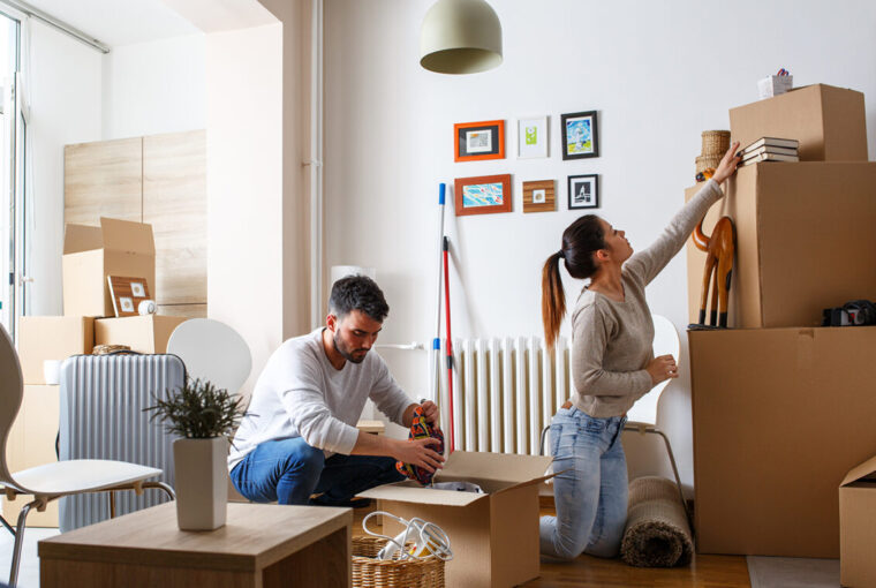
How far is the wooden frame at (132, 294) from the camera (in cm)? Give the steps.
Endpoints: (110, 296), (152, 296)
Real size ≈ 20.1 cm
Size in pixels = 152 - 110 = 42 px
Focal length ≈ 790 px
Distance = focal length * real size / size in pixels = 790 * 20.1 / 42 = 378.1 cm
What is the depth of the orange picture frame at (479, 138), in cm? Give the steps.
Endpoints: (454, 140), (505, 140)
Real size ≈ 25.6 cm
Size in pixels = 505 - 454 = 51 px
Distance = focal length * real size / size in pixels = 790 * 25.6 / 51 = 396.5 cm
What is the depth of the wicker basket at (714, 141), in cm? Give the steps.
Endpoints: (701, 141), (730, 141)
Real size ≈ 11.5 cm
Size in pixels = 730 - 701 = 29 px
Distance = focal length * real size / size in pixels = 790 * 11.5 / 29 = 313.3 cm
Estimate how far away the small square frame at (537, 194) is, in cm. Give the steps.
Endpoints: (522, 196), (557, 196)
Real size ≈ 16.8 cm
Size in pixels = 557 - 522 = 35 px
Distance = focal length * real size / size in pixels = 790 * 16.8 / 35 = 379.2 cm
